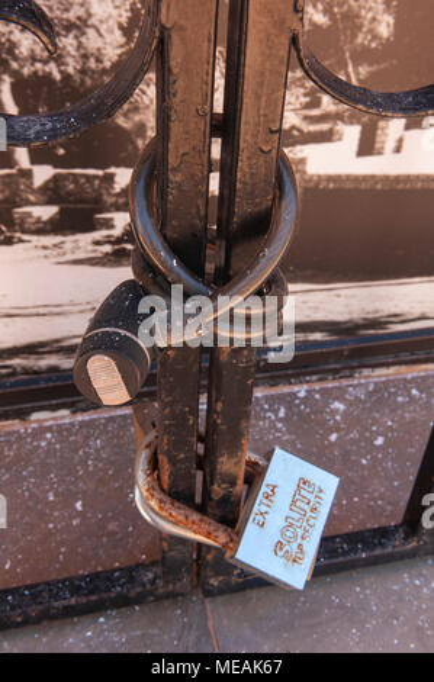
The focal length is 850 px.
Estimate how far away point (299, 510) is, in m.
0.44
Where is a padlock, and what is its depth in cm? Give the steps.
Location: (261, 518)
Endpoints: (135, 494), (322, 527)
Span in the image = √((322 - 135)² + (527 - 494)²) = 190 px
Real span ≈ 9.8 cm
Distance = focal length · real span / span in the image = 850 · 9.8 / 190 = 43.8 cm
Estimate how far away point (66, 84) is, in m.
0.53
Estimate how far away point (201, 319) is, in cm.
33.7
